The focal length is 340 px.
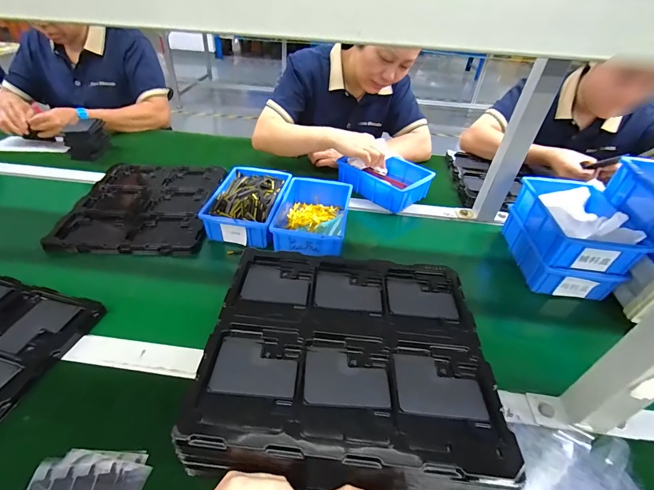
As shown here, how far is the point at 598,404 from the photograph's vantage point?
39.5cm

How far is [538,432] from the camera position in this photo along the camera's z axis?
1.395 ft

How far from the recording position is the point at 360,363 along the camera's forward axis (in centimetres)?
38.3

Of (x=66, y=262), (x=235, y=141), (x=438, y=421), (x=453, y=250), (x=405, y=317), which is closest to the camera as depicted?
(x=438, y=421)

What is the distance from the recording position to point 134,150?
0.936 meters

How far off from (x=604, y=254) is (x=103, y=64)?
1371 mm

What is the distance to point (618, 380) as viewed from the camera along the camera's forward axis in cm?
37.2

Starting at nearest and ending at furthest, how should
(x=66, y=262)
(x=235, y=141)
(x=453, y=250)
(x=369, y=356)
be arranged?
(x=369, y=356)
(x=66, y=262)
(x=453, y=250)
(x=235, y=141)

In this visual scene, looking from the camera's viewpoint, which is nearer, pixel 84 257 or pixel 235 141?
pixel 84 257

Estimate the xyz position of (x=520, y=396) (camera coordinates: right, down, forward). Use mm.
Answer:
(258, 203, 458)

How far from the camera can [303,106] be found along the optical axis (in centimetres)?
95.0

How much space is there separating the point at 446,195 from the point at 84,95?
1.168 m

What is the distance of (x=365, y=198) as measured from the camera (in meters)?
0.810

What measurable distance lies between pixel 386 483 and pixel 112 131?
1.056m

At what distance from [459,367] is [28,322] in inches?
23.49

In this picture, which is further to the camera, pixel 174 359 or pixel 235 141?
pixel 235 141

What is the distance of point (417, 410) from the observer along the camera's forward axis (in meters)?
0.347

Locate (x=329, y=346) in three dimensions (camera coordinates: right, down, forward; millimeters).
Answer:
(3, 121, 398)

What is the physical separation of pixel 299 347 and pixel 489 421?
8.28 inches

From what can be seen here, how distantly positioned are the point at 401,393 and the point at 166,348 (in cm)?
33.4

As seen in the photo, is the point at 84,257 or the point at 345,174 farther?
the point at 345,174

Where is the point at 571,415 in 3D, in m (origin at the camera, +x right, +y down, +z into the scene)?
(0.302, 0.212, 0.427)

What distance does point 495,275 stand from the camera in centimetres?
73.7
